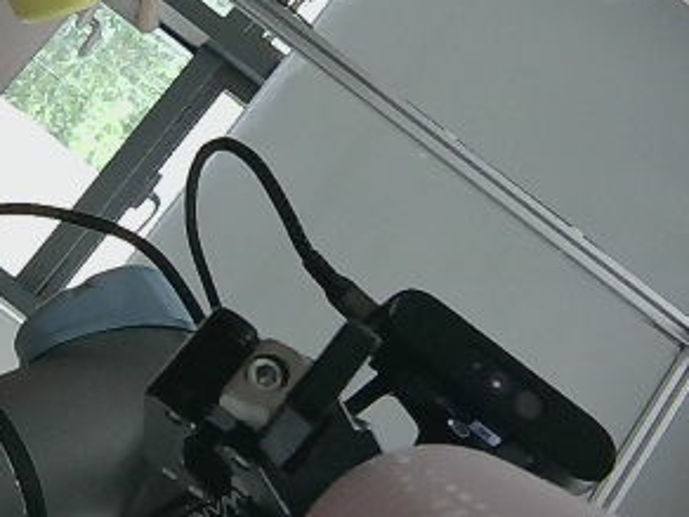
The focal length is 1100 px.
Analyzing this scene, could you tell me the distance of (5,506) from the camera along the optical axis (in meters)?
0.406

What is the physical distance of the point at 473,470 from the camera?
179 mm

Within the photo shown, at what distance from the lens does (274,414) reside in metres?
0.269

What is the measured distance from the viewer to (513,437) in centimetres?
36.8

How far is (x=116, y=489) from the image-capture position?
43.6 centimetres

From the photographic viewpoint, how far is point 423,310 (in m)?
0.371

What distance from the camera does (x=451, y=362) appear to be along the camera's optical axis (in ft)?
1.201

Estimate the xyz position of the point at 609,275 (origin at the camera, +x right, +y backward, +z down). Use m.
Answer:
(0.341, -1.474, 0.020)

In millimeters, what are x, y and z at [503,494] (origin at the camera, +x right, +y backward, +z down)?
(23, -168, 35)

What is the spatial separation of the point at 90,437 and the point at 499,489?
29.1 centimetres

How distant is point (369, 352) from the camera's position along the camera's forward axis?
27.3 cm

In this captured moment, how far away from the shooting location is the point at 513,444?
1.210 feet

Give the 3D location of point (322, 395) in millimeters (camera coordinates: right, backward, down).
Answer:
(-6, -268, 33)
